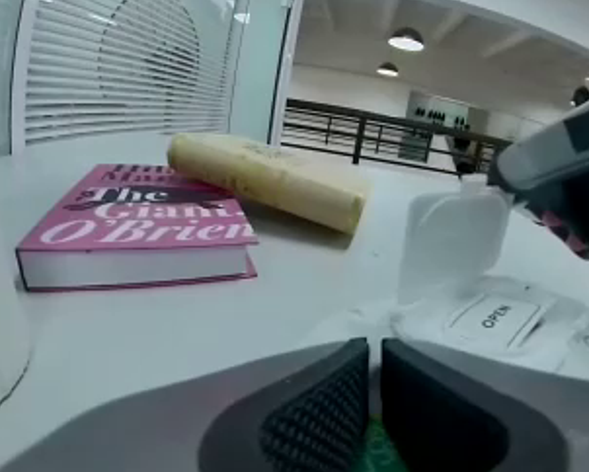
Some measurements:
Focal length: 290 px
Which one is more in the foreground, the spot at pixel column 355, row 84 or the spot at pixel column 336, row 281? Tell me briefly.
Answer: The spot at pixel column 336, row 281, it seems.
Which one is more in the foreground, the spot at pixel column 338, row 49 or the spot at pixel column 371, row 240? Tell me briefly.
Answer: The spot at pixel column 371, row 240, it seems.
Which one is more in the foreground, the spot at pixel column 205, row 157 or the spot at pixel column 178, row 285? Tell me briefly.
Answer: The spot at pixel column 178, row 285, it seems.
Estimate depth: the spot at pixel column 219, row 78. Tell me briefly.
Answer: Roughly 1269 mm.
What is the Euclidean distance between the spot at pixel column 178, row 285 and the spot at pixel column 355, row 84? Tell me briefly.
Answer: ~3850 mm
